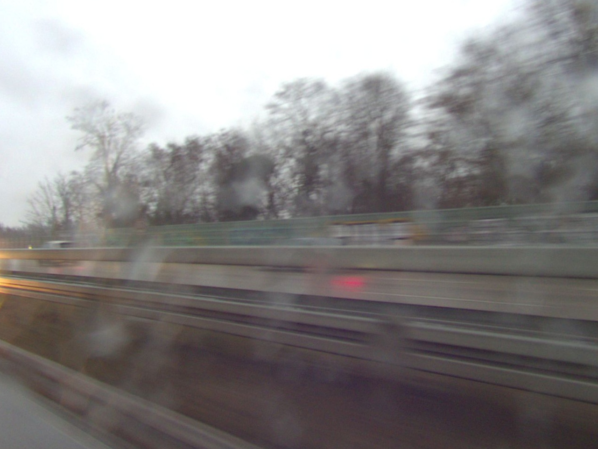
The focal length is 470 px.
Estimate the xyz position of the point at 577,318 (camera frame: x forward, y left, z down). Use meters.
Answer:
(3.14, -1.91, 0.63)

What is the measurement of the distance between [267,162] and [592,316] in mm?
31903

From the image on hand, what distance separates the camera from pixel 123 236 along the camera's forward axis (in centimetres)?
3926

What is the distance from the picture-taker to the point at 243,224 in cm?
2871

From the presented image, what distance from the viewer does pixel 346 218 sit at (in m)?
23.2

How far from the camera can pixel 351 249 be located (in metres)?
3.71

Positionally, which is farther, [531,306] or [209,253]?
[209,253]

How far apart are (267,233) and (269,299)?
1662 cm

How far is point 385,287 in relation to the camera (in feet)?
11.4

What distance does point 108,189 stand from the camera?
4871 cm

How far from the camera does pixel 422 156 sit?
68.0 ft

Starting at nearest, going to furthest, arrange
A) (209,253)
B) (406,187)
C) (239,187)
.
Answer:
1. (406,187)
2. (209,253)
3. (239,187)

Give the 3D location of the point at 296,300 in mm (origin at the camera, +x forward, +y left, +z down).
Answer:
(10452, 46, 1657)

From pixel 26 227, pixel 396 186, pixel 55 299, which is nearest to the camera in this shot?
pixel 55 299

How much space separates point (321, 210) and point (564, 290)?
3014 centimetres

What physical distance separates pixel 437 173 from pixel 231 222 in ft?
51.5

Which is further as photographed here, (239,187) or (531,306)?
(239,187)

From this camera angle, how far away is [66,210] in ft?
165

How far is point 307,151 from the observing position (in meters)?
39.9

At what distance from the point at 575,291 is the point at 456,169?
866 inches

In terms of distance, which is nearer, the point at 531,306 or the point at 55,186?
the point at 531,306

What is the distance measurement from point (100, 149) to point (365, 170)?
31.0m

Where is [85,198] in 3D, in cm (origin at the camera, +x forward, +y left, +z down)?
(4684, 2115, -251)
